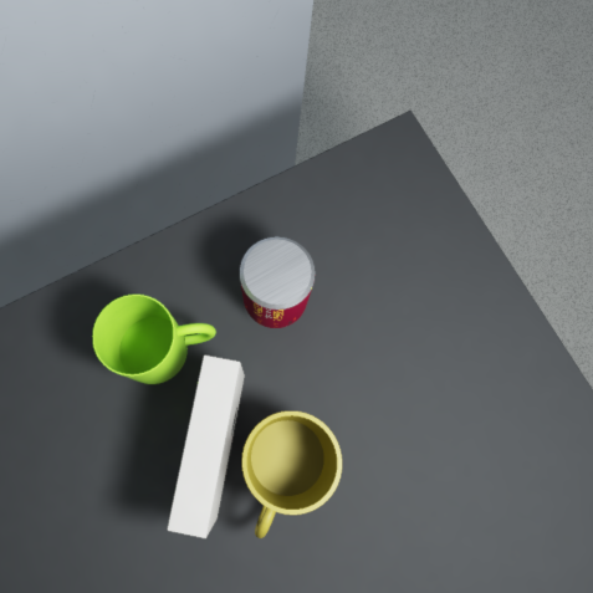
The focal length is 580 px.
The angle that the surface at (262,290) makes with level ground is 0 degrees.
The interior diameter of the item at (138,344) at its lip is 0.08 m.
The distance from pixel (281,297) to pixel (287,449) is 0.18 m.
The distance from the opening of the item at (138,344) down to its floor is 0.10 m.
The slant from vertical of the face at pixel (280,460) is 90 degrees.
